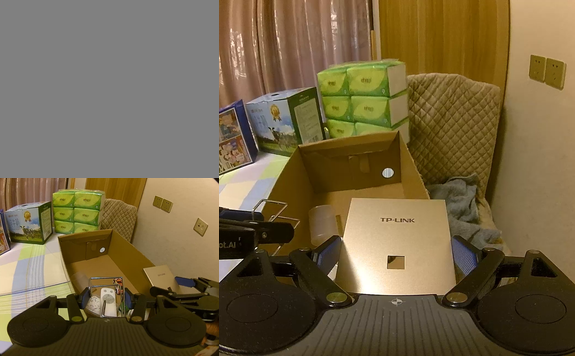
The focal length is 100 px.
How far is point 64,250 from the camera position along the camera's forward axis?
32.9 centimetres

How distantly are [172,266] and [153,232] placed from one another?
306 mm

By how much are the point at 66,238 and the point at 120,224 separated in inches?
21.43

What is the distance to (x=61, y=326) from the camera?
0.160 ft

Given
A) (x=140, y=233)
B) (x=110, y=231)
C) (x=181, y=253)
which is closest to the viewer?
(x=110, y=231)

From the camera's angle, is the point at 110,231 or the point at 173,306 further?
the point at 110,231

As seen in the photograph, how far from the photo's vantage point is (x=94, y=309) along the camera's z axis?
0.25m

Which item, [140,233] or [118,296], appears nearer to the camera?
[118,296]

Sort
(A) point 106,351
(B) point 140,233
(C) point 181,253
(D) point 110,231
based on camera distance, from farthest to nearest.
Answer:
1. (B) point 140,233
2. (C) point 181,253
3. (D) point 110,231
4. (A) point 106,351

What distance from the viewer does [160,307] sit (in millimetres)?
69

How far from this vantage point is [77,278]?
312mm

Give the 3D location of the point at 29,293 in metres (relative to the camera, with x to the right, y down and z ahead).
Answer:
(-0.255, 0.096, 0.255)

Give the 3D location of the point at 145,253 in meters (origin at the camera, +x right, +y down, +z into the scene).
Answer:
(0.348, -0.102, 0.861)

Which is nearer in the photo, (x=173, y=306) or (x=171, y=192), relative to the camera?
(x=173, y=306)

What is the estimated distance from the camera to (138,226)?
2.813ft

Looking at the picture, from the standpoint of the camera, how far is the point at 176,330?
40 millimetres

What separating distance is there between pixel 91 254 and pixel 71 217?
9.15 inches

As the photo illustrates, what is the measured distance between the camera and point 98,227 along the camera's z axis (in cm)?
48.2

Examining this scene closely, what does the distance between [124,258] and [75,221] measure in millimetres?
317

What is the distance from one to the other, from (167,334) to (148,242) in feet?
2.81

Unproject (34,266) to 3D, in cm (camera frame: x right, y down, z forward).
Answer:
(-29.3, 0.7, 33.5)

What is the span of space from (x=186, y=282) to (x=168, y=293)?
0.09 meters

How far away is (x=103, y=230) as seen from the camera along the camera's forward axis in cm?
35.9
